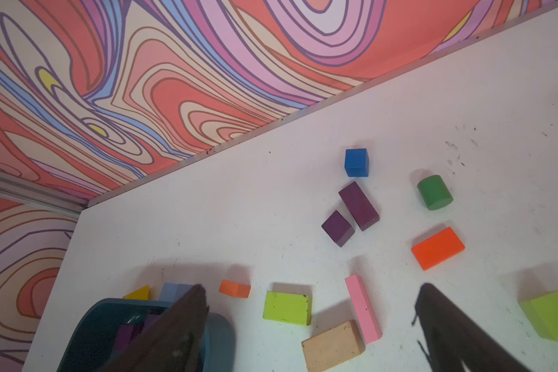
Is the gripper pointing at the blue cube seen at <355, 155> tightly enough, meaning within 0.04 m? No
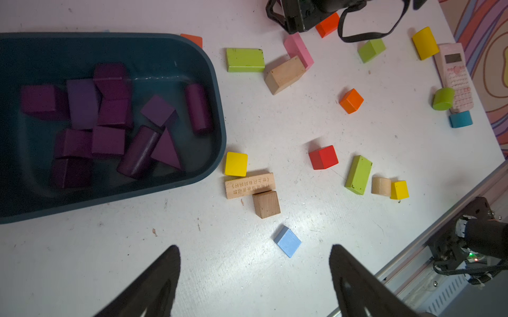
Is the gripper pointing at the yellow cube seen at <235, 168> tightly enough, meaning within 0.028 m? No
